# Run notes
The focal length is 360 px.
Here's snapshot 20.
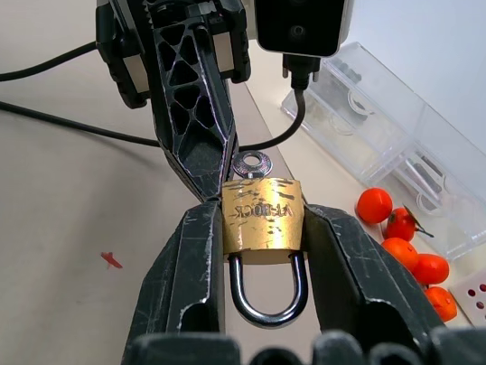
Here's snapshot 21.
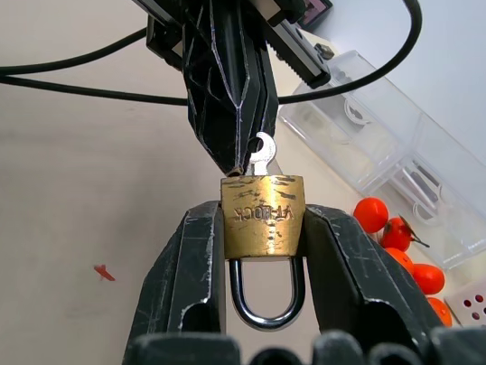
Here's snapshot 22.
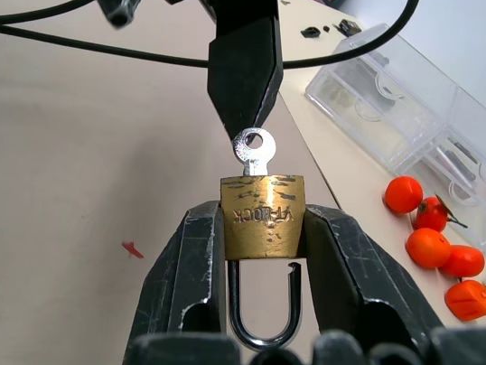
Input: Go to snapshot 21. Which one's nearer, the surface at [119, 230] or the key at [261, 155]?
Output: key at [261, 155]
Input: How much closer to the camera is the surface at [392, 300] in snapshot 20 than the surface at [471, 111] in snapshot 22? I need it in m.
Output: 0.469
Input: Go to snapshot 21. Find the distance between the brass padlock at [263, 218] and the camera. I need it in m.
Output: 0.098
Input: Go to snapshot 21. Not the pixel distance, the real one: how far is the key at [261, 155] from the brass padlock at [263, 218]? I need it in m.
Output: 0.025
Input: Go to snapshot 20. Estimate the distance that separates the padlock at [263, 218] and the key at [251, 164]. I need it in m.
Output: 0.023
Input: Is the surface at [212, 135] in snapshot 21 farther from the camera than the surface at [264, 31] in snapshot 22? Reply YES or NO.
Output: NO
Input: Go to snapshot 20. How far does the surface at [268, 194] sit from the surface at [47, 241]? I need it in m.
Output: 0.173
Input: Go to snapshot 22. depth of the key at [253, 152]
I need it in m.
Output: 0.115
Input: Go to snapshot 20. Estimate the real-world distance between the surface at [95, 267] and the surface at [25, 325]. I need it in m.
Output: 0.050
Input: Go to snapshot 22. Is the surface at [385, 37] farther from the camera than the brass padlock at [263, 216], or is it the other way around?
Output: surface at [385, 37]
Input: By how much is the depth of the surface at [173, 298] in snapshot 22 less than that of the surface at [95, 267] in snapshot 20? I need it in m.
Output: 0.158
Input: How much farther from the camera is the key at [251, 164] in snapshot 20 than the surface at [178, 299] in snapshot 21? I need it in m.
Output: 0.054
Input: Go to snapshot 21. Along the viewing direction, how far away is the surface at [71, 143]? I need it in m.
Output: 0.274
